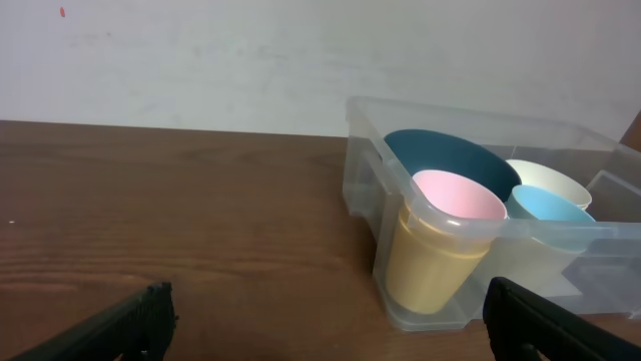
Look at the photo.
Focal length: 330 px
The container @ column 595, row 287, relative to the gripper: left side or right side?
right
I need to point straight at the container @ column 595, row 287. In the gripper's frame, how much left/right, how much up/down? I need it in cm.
right by 26.1; down by 15.5
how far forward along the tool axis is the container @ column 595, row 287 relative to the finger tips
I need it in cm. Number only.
16.2
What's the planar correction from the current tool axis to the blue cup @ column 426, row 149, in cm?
right by 14.3; down by 8.8
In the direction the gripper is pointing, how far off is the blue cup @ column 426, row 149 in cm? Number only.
35.5
